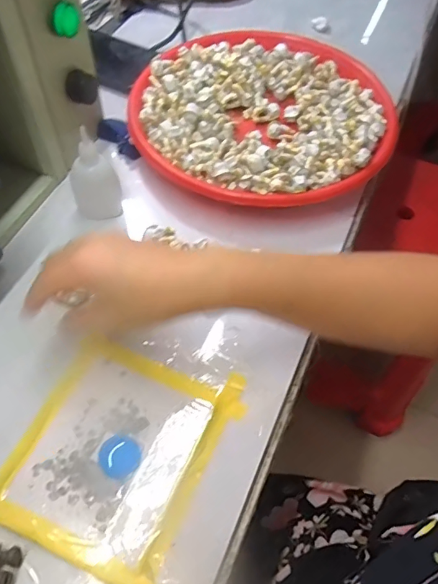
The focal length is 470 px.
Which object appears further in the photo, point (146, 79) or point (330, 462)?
point (330, 462)

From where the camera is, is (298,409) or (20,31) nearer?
(20,31)

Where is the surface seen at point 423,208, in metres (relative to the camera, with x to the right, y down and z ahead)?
(0.357, -0.146, 0.814)

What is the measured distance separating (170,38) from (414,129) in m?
0.813

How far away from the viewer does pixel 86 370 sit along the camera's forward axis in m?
0.373

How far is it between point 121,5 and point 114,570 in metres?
0.721

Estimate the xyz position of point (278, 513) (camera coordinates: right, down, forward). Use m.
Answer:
(0.060, 0.226, 0.475)

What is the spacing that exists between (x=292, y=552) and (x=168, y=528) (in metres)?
0.193

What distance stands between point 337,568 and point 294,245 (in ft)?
1.036

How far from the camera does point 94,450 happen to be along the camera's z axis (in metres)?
0.349

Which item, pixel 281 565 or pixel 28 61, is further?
pixel 281 565

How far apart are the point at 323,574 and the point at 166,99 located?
1.713 ft

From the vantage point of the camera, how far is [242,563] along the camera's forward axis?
1.486 ft

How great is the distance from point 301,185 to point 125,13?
0.440 metres

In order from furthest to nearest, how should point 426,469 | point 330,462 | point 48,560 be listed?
point 330,462 → point 426,469 → point 48,560

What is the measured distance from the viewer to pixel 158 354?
0.386 m

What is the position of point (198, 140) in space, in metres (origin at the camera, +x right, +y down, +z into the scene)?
(-0.023, -0.168, 0.516)

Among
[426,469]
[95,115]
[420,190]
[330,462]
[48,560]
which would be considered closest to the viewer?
[48,560]

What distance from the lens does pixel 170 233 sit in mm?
457

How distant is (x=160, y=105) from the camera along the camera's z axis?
517 mm

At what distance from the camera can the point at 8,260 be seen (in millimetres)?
444

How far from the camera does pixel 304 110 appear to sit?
54.7 cm

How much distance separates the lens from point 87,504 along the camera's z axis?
329 millimetres
